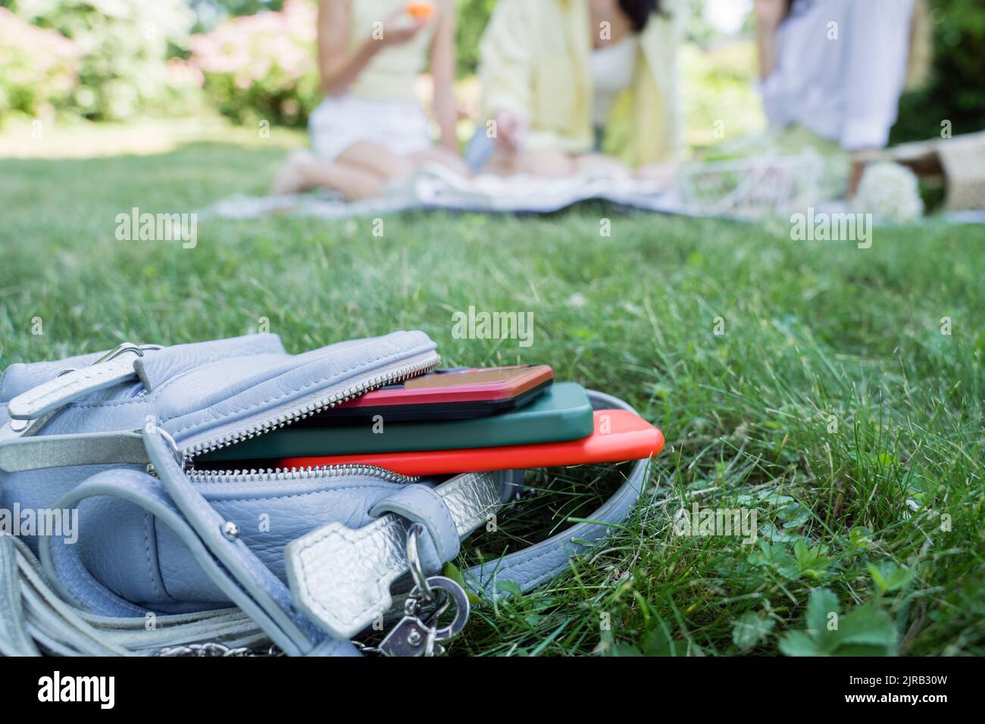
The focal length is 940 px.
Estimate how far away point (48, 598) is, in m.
0.27
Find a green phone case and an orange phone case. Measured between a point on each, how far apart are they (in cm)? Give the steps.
Green phone case: pixel (430, 435), depth ≈ 30.0 cm
Orange phone case: pixel (513, 457), depth ≈ 29.7 cm
Difference in the image plane ≈ 2.7 cm
Depth difference = 30.0 - 29.7 = 0.3 cm
Distance = sqrt(difference in the image plane^2 + depth difference^2) = sqrt(2.7^2 + 0.3^2) = 2.7 cm
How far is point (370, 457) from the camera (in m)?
0.30
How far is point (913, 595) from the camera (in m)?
0.25
